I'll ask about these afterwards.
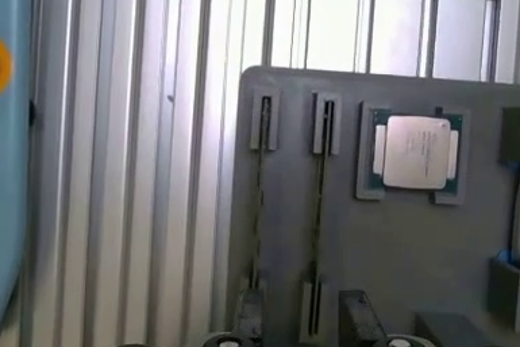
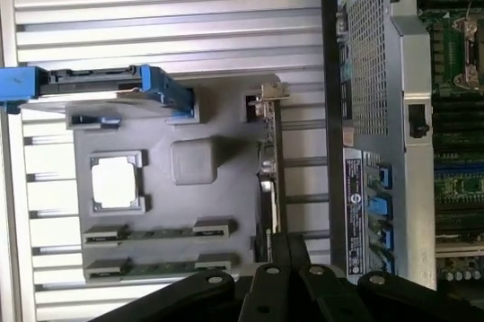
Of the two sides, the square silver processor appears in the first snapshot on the right.
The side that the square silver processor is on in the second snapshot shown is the left.
